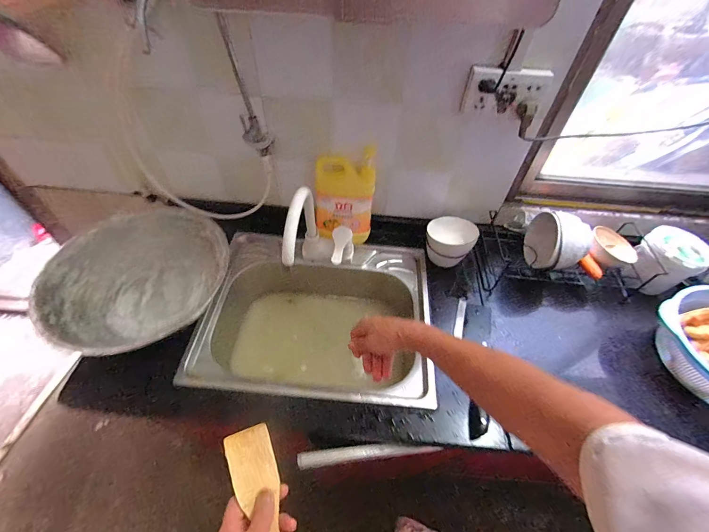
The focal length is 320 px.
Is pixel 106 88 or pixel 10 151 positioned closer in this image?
pixel 106 88

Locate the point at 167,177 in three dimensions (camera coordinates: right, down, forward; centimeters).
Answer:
(-46.8, -22.1, 80.6)

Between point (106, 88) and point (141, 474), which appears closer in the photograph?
point (106, 88)

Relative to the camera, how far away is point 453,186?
767 millimetres

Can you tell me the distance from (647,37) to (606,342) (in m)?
2.239

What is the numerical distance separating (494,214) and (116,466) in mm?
1415

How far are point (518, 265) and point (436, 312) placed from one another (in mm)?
251

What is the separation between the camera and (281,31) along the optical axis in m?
0.598

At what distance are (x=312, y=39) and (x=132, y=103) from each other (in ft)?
1.362

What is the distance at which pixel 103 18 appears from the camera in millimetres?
576

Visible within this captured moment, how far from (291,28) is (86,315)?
2.392 ft

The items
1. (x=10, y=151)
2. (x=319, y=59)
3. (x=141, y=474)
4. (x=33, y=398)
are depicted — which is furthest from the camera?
(x=33, y=398)

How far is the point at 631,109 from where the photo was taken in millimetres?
974

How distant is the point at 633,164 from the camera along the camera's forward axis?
3.331 ft

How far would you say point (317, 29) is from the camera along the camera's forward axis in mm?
599

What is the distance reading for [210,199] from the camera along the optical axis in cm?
84.0

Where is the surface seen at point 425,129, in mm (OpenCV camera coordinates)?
(154, -294, 693)

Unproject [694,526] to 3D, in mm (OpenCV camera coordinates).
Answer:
(205, 157, 195)

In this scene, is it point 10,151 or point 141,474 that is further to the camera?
point 141,474

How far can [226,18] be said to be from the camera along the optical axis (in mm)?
568

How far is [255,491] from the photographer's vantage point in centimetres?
38.9

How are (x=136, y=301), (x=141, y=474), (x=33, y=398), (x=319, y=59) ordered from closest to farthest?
(x=319, y=59) < (x=136, y=301) < (x=141, y=474) < (x=33, y=398)

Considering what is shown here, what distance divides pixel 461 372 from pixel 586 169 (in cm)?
102.1
